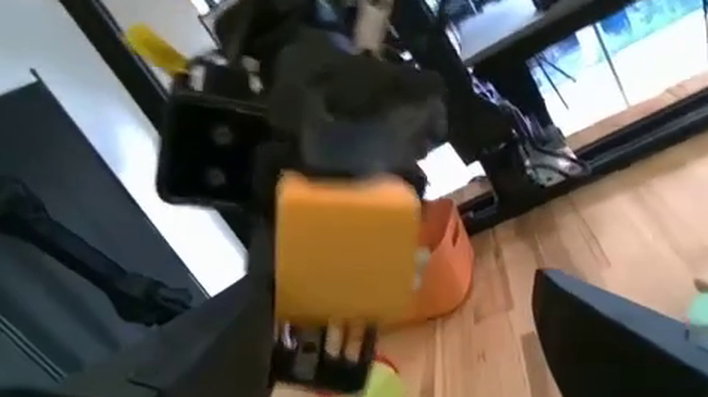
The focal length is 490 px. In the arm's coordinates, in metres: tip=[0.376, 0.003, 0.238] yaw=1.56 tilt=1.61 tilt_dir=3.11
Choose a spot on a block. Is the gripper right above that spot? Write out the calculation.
Block: pixel (344, 248)
Where the gripper would land: (411, 287)
Offset right in the image ≈ -0.009 m
Offset up in the image ≈ 0.005 m
Image right, in the arm's axes = (cos(yaw), sin(yaw)) = (cos(1.56), sin(1.56)) = (0.011, 1.000)
Image up, in the arm's axes = (-sin(yaw), cos(yaw)) = (-1.000, 0.011)
Move = offset right · image right + offset up · image up = -0.009 · (0.011, 1.000) + 0.005 · (-1.000, 0.011) = (-0.005, -0.009) m
New position = tip + move = (0.376, 0.003) + (-0.005, -0.009) = (0.371, -0.006) m
Distance to move = √((-0.005)² + (-0.009)²) = 0.010 m
Lined up (within 0.02 m)? 0.010 < 0.02, so yes
